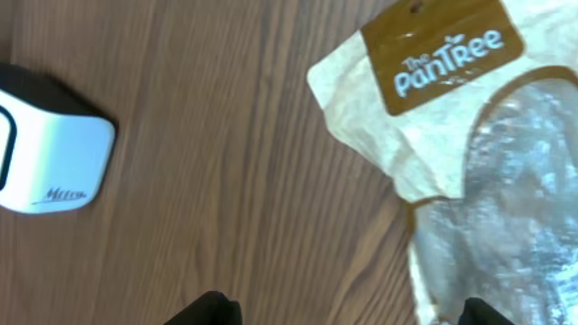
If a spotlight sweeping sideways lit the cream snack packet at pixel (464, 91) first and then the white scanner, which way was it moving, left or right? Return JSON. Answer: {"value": "left"}
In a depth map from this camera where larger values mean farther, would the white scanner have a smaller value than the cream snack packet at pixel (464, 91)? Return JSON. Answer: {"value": "no"}
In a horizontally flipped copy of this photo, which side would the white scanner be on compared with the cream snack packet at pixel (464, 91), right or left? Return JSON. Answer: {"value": "right"}
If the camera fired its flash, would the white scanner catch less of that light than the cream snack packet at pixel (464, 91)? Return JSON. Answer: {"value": "yes"}
